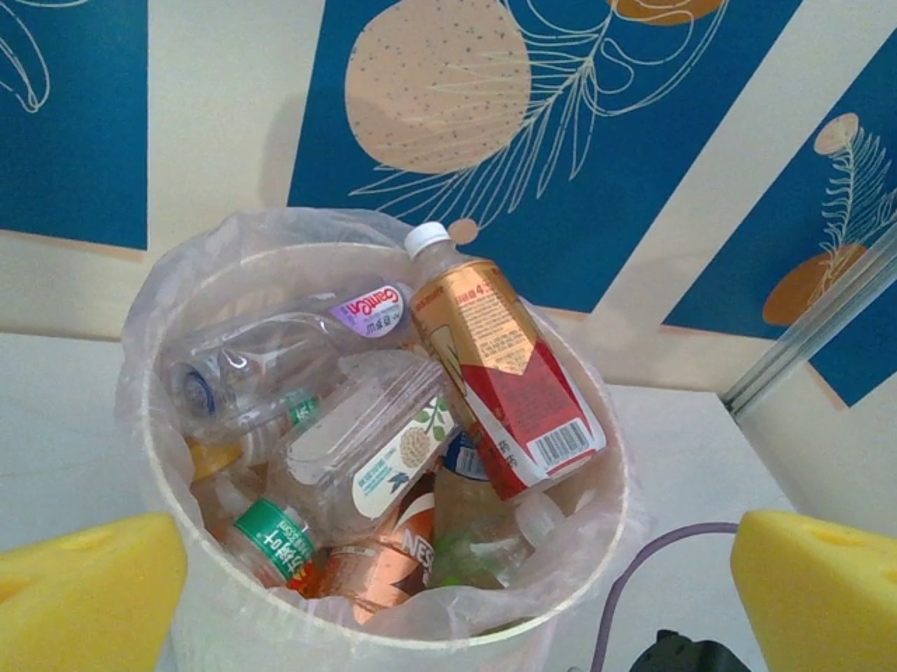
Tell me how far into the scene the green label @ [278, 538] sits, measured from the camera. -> Around 265 mm.
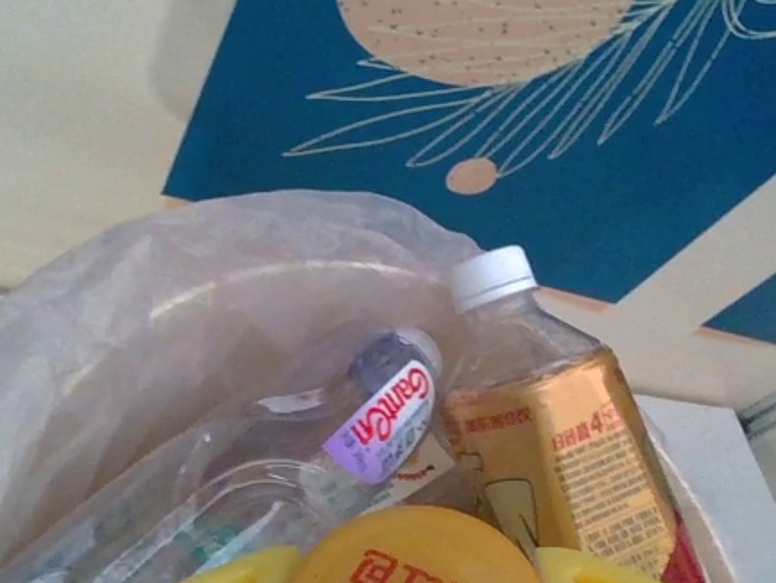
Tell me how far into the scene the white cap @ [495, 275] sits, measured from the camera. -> Around 249 mm.
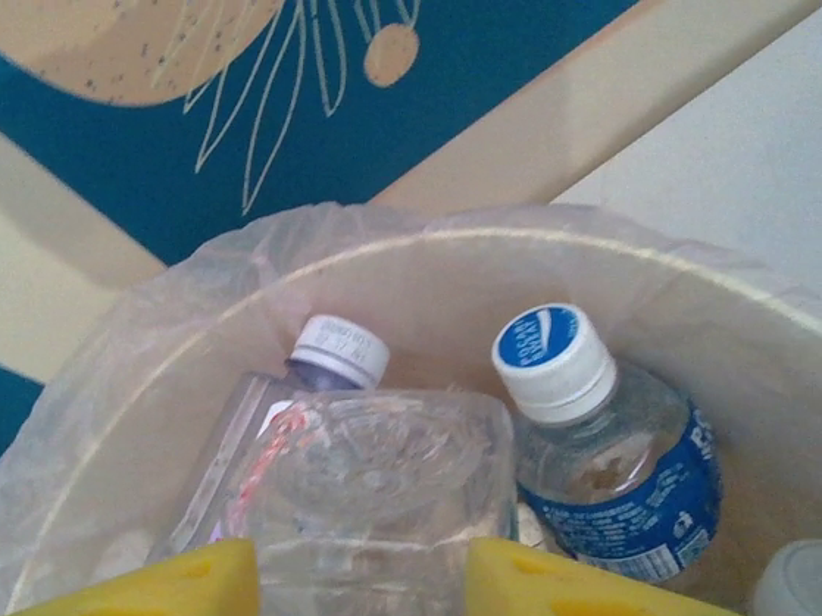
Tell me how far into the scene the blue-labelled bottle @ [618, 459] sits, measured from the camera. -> Around 172 mm.
